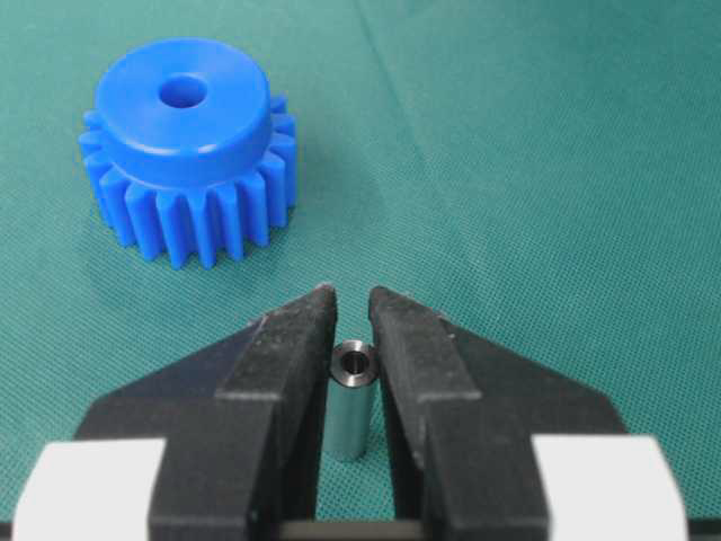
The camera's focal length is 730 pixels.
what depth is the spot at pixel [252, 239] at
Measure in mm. roughly 233 mm
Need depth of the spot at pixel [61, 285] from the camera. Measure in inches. roughly 8.8 in
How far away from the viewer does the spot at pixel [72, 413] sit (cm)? roughly 20.0 cm
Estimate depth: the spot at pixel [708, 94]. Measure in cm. roughly 29.4 cm
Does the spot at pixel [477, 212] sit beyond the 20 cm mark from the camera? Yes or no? yes
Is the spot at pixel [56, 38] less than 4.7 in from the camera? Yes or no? no
